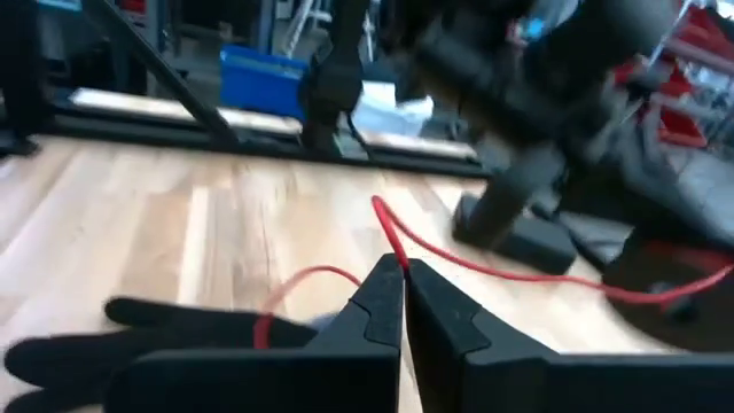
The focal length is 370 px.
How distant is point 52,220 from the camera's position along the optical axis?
33.8cm

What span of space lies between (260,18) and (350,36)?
2.465 meters

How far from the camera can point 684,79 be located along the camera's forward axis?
2648 millimetres

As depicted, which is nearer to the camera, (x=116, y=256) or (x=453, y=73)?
(x=453, y=73)

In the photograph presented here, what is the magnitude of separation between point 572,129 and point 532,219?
0.353m

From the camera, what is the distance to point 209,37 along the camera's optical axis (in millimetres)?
2771

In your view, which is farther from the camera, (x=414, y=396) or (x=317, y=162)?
(x=317, y=162)

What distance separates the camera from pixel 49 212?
0.345m

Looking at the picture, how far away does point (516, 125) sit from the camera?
21.7 cm

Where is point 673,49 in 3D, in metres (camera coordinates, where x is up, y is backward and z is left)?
(1.052, -2.441, -2.028)

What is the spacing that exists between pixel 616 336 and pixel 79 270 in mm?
534

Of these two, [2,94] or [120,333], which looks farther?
[2,94]

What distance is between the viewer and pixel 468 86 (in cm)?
23.0

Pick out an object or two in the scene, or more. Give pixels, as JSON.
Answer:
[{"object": "red strand", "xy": [390, 231]}]

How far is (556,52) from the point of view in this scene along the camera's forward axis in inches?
7.77

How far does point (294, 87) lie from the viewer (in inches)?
70.34

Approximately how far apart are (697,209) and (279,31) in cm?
290.9

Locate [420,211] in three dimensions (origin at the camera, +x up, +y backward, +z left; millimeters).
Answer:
(-5, -541, -75)
